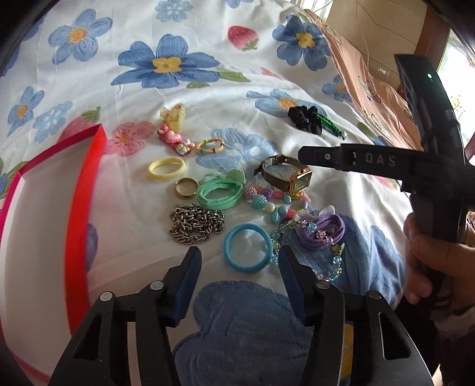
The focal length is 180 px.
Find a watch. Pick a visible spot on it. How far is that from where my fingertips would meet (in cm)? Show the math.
Where the fingertips would meet: at (240, 251), depth ≈ 13.1 cm
Watch: at (299, 181), depth ≈ 17.8 cm
Forward = object depth - fingertip depth = 17.8 - 13.1 = 4.7 cm
Right of the fingertips ≈ 6.0 cm
Down from the fingertips ≈ -5.7 cm
Total distance = √(forward² + right² + down²) = √(4.7² + 6.0² + (-5.7)²) = 9.5 cm
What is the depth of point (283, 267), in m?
0.104
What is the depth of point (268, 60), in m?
0.487
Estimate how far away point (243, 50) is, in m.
0.445
